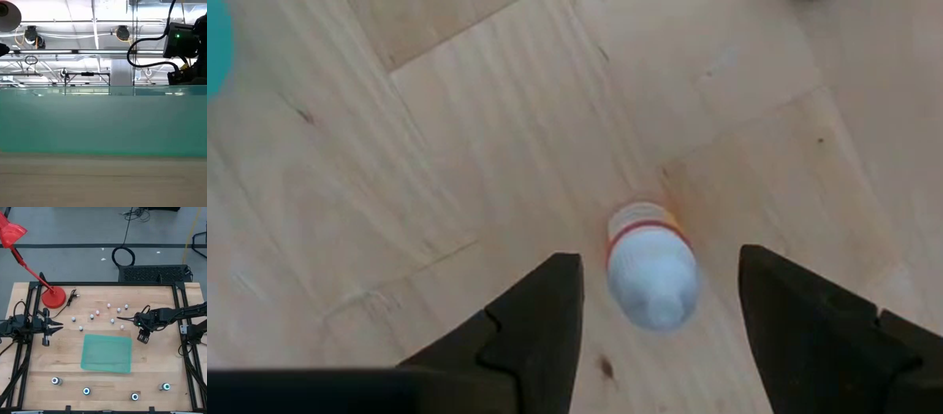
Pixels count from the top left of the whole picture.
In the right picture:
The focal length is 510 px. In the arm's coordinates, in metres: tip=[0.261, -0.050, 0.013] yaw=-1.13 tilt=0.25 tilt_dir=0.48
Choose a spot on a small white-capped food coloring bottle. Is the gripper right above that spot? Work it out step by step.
Small white-capped food coloring bottle: at (648, 267)
Going straight down, the gripper lands at: (661, 265)
Offset right in the image ≈ -0.004 m
Offset up in the image ≈ 0.004 m
Image right, in the arm's axes = (cos(yaw), sin(yaw)) = (cos(-1.13), sin(-1.13)) = (0.427, -0.904)
Image up, in the arm's axes = (-sin(yaw), cos(yaw)) = (0.904, 0.427)
Move = offset right × image right + offset up × image up = -0.004 × (0.427, -0.904) + 0.004 × (0.904, 0.427) = (0.002, 0.005) m
Target = tip + move = (0.261, -0.050) + (0.002, 0.005) = (0.263, -0.045) m
Length of the move = √(0.002² + 0.005²) = 0.005 m
Lined up (within 0.02 m)? 0.005 < 0.02, so yes
